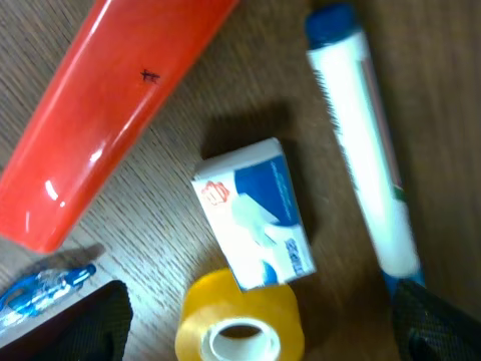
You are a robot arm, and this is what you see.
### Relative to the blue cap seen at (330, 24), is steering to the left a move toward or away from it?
away from

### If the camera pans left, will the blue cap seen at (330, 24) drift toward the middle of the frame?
no

